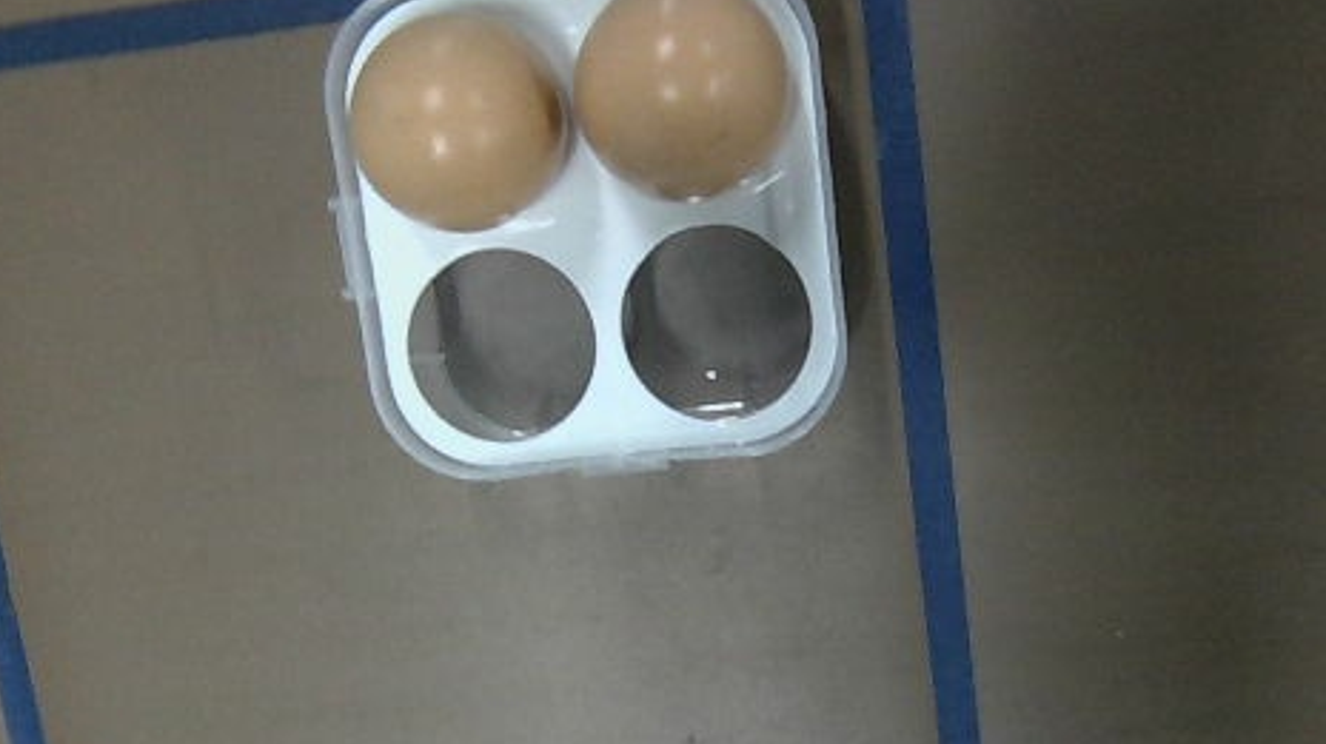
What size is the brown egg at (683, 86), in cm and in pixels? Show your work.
Actual span ≈ 4.1 cm
Opposite edges: (606, 9), (761, 164)
Span in pixels = √((761 - 606)² + (164 - 9)²) = 219 px
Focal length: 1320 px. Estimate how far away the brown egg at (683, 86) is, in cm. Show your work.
Distance = focal length × actual span / span in pixels = 1320 × 4.1 / 219 = 24.7 cm
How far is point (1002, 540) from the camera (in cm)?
30.7
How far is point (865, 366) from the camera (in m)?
0.304
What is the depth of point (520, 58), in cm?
25.0
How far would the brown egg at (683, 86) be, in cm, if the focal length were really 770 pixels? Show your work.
Distance = focal length × actual span / span in pixels = 770 × 4.1 / 219 = 14.4 cm
